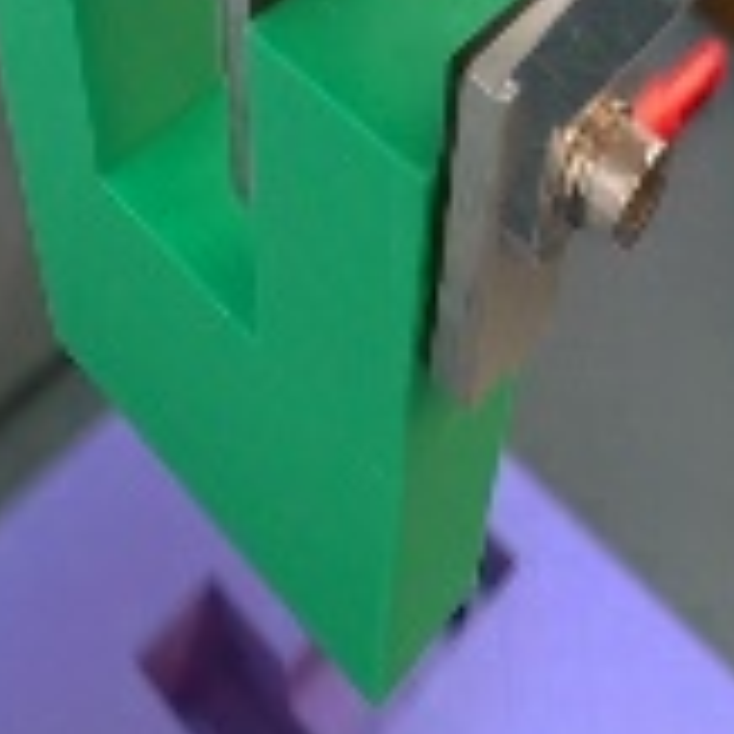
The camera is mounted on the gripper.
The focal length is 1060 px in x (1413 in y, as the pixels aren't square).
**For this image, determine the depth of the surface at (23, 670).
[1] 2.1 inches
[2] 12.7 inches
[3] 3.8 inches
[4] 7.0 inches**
2

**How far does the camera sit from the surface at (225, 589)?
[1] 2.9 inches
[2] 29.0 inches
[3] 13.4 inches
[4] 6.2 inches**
3

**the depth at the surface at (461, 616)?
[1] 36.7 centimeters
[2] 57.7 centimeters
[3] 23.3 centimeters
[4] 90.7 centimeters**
1

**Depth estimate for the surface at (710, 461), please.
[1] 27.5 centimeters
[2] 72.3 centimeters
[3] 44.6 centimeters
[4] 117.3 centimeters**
3

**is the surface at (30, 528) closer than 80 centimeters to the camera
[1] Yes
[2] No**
1

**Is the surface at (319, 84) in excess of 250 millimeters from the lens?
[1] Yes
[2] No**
2

